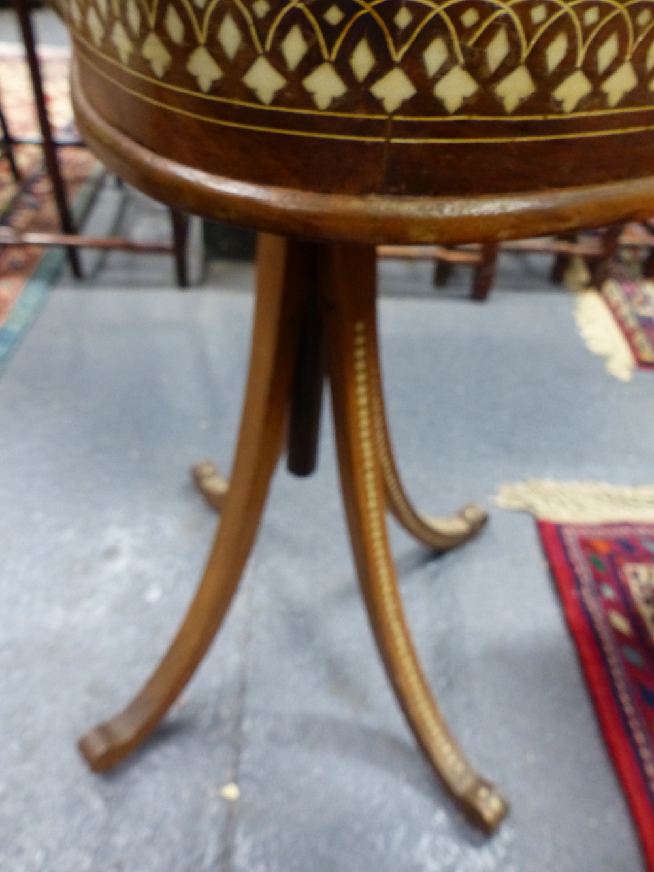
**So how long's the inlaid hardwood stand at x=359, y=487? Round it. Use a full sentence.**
End to end, the inlaid hardwood stand at x=359, y=487 spans about 20 inches.

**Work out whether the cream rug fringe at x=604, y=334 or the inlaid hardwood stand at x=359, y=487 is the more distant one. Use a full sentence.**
Of the cream rug fringe at x=604, y=334 and the inlaid hardwood stand at x=359, y=487, the one farther from the camera is the cream rug fringe.

